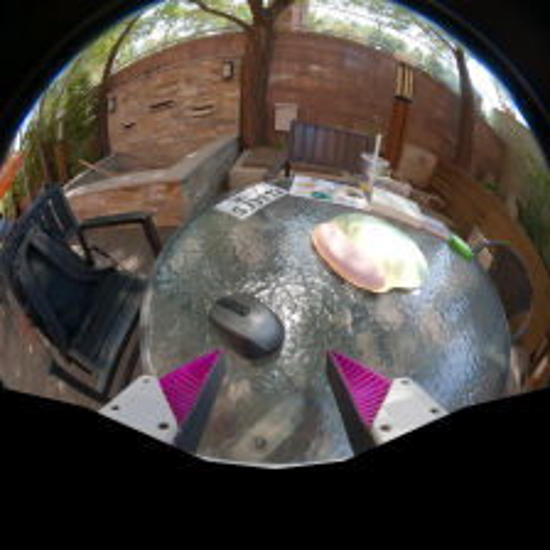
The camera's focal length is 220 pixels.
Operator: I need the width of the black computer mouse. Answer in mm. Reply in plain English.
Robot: The physical width of the black computer mouse comes out to 54 mm.
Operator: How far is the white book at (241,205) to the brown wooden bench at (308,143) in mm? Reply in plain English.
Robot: Measured point to point, the white book at (241,205) and the brown wooden bench at (308,143) are 892 mm apart.
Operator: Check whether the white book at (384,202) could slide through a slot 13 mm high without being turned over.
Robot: No.
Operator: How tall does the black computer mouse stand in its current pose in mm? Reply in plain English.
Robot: As it sits, the black computer mouse is 31 mm tall.
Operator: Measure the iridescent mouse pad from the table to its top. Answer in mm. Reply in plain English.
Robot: As it sits, the iridescent mouse pad is 27 mm tall.
